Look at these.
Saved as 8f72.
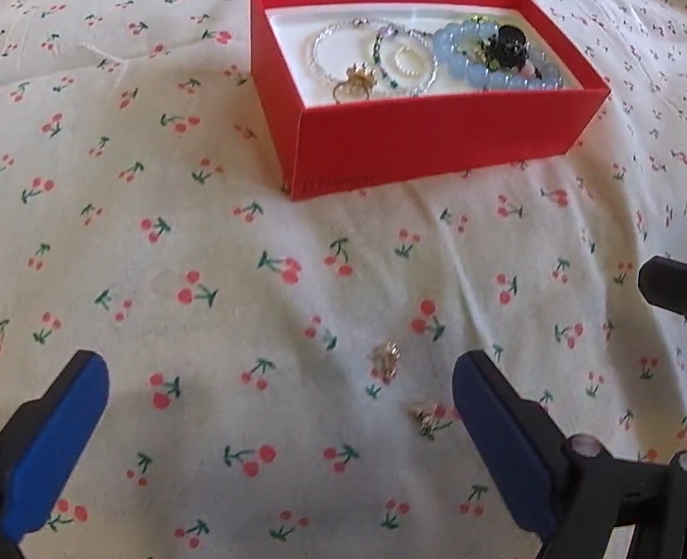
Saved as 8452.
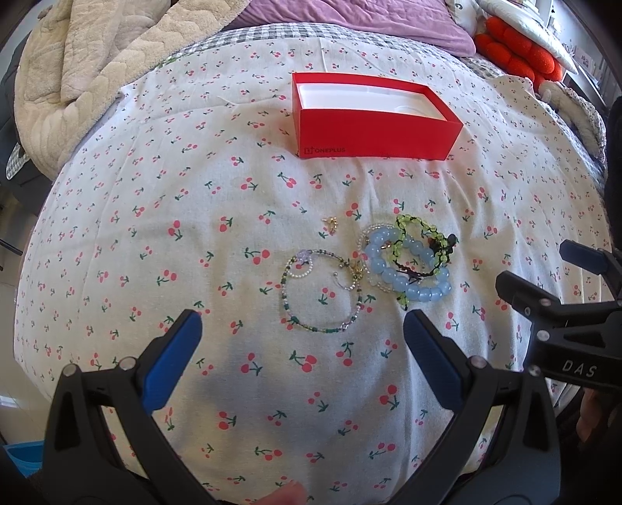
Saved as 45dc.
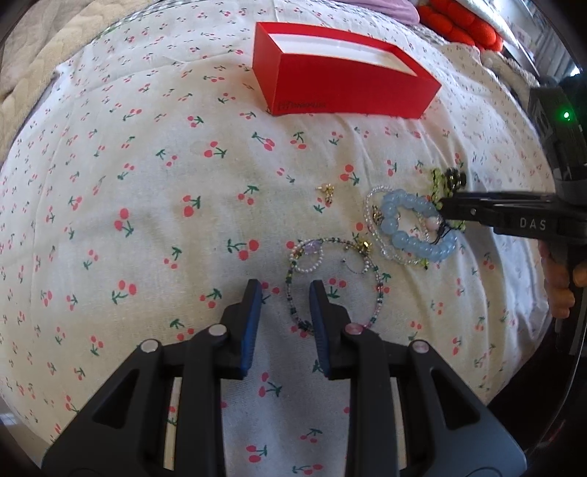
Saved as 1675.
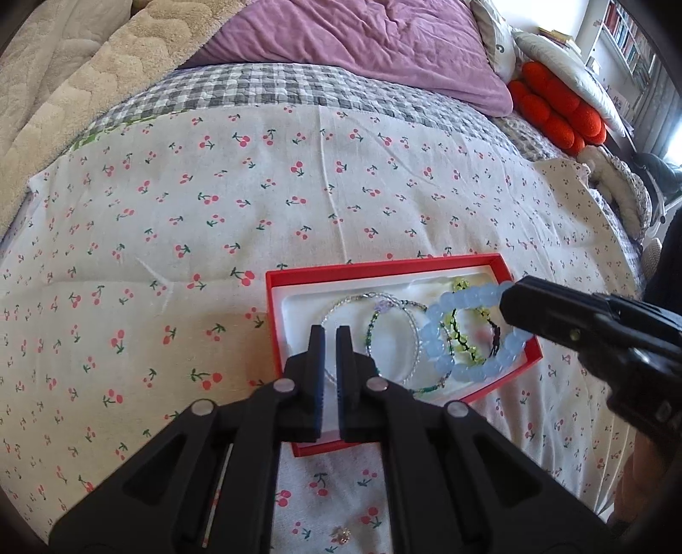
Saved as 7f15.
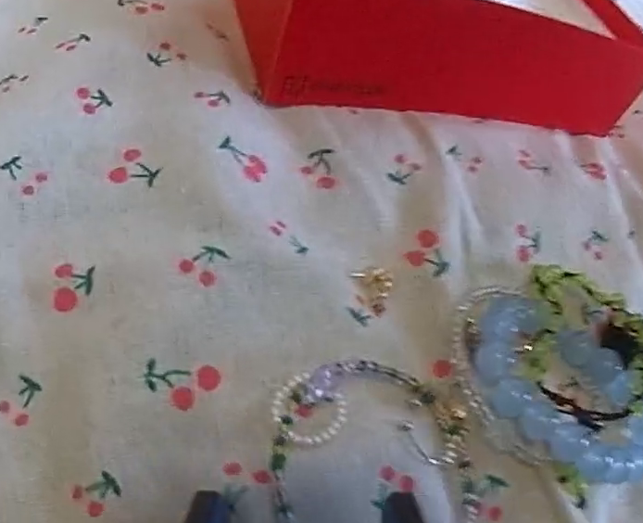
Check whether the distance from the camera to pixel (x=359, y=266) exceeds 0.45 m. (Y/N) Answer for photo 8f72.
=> N
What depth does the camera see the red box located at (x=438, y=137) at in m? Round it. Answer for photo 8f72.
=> 0.18
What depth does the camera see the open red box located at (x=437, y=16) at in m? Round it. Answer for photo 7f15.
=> 0.18
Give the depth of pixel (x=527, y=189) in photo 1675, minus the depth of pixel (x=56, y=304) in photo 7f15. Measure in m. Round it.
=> 0.19
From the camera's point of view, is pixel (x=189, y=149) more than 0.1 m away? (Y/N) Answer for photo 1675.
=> Y
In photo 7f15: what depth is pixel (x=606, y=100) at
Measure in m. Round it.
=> 0.24
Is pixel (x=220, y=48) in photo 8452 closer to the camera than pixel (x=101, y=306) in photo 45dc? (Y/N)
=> N
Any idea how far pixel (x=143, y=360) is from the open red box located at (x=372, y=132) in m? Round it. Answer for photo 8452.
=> 0.24
